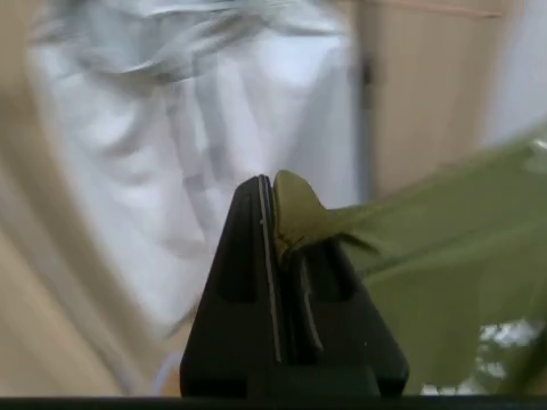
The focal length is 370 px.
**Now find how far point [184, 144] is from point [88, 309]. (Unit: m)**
around 0.540 metres

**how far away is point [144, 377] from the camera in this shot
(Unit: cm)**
around 98.8 centimetres

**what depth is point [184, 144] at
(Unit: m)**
around 0.439 metres

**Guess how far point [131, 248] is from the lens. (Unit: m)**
around 0.629 metres

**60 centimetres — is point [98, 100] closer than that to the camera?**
yep

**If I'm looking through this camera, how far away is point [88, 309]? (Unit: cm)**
around 77.7 centimetres

